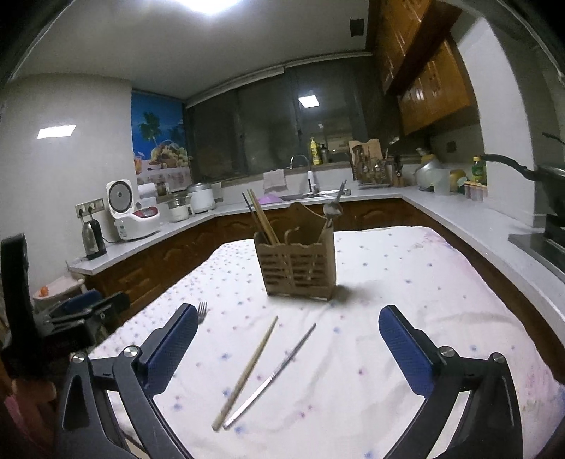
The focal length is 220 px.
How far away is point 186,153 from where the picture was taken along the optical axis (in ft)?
7.494

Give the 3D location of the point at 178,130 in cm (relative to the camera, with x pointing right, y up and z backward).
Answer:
(-128.9, 132.6, -210.5)

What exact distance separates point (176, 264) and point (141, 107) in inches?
67.06

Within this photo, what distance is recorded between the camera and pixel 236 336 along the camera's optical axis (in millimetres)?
339

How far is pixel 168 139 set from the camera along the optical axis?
76.98 inches

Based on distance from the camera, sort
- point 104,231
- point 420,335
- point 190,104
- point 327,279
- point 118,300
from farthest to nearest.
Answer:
point 190,104 → point 104,231 → point 327,279 → point 118,300 → point 420,335

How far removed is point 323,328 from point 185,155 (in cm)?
259.6

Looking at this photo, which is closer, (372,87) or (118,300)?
(118,300)

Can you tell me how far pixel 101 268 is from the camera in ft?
2.479

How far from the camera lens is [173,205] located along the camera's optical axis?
5.258 ft

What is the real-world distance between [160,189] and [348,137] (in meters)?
1.871

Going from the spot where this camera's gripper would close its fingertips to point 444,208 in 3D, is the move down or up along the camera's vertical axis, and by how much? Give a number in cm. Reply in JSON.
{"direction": "up", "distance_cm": 17.6}

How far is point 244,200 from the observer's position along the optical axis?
218.9cm

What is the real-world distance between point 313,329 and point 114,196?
1.572 metres

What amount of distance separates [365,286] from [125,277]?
1118 millimetres

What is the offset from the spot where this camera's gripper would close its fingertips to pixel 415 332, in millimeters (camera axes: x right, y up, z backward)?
(53, -2, 55)

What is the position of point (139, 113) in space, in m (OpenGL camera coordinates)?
(-1.474, 1.290, -1.513)

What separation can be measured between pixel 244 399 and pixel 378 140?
1.963 metres

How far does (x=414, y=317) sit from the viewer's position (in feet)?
0.972

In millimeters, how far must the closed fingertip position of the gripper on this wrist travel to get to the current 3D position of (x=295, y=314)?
268

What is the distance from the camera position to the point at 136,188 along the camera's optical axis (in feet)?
4.867

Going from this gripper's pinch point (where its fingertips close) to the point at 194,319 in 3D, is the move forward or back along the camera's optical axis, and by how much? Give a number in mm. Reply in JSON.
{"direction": "back", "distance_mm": 28}

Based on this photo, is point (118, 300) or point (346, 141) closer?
point (118, 300)

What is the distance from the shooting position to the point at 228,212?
1.657 metres

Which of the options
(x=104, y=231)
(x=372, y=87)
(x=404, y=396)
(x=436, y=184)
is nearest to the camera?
(x=404, y=396)

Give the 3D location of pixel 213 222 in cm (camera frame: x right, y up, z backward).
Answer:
(-59.6, 16.4, -170.1)

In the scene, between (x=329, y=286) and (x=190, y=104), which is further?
(x=190, y=104)
